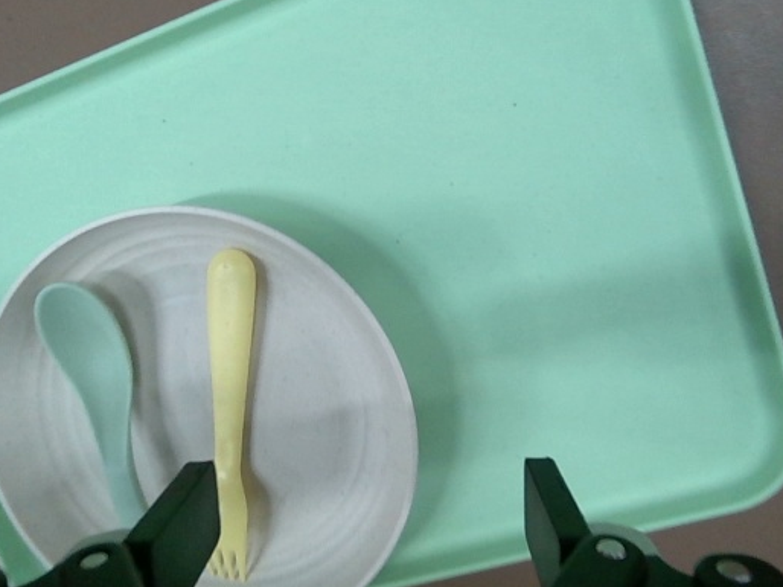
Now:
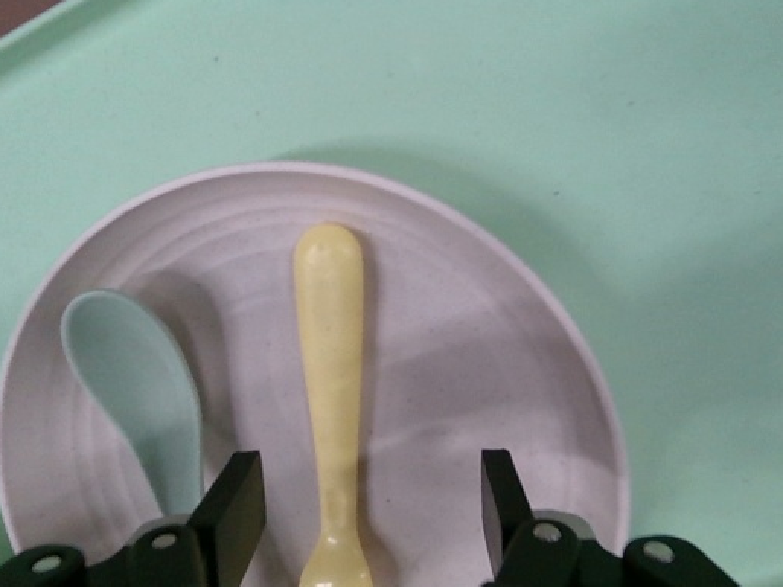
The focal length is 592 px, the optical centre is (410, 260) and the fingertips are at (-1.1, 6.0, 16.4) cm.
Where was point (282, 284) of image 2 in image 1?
[200, 288]
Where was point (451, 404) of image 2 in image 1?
[314, 384]
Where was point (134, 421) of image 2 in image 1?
[84, 380]
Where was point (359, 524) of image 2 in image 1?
[242, 465]
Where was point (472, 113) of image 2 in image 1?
[342, 179]
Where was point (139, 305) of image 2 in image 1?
[93, 296]
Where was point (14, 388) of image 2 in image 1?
out of view
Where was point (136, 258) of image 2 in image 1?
[94, 260]
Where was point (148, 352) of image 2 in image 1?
[98, 331]
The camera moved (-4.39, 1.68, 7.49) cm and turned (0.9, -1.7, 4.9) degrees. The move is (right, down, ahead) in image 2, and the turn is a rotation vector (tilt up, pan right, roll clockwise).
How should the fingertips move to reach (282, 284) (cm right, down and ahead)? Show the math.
Match in image 1: (200, 288)
Lens distortion: small
With the camera's turn undone = (200, 288) rotated by (-0.9, 1.7, -4.9) degrees = (223, 314)
Disparity in x = 223 − 282 = -59 px
Pixels from centre = 223 − 410 = -187 px
Depth = (focal length × move right − pixels from centre × move ahead) ÷ disparity = (592 × (-4.39) − (-187) × 7.49) ÷ (-59) = (-2598.88 − (-1400.63)) ÷ (-59) = -1198.25 ÷ (-59) = 20.3 cm
Right of the camera = (x − centre x) × depth ÷ focal length = (282 − 410) × 20.3 ÷ 592 = -4.4 cm
Down from the camera = (y − centre y) × depth ÷ focal length = (284 − 260) × 20.3 ÷ 592 = 0.8 cm
From the fingertips = (right, down, depth) − fingertips = (-4.4, 0.8, 20.3) − (-1.1, 6.0, 16.4) = (-3.3, -5.2, 3.9) cm
Between the fingers? no
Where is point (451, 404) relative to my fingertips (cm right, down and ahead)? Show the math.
Match in image 1: (314, 384)
Lens distortion: small
With the camera's turn undone = (314, 384) rotated by (-0.9, 1.7, -4.9) degrees = (343, 400)
Disparity in x = 343 − 451 = -108 px
Pixels from centre = 343 − 410 = -67 px
Depth = (focal length × move right − pixels from centre × move ahead) ÷ disparity = (592 × (-4.39) − (-67) × 7.49) ÷ (-108) = (-2598.88 − (-501.83)) ÷ (-108) = -2097.05 ÷ (-108) = 19.4 cm
Right of the camera = (x − centre x) × depth ÷ focal length = (451 − 410) × 19.4 ÷ 592 = 1.3 cm
Down from the camera = (y − centre y) × depth ÷ focal length = (404 − 260) × 19.4 ÷ 592 = 4.7 cm
From the fingertips = (right, down, depth) − fingertips = (1.3, 4.7, 19.4) − (-1.1, 6.0, 16.4) = (2.4, -1.3, 3.0) cm
Between the fingers? no
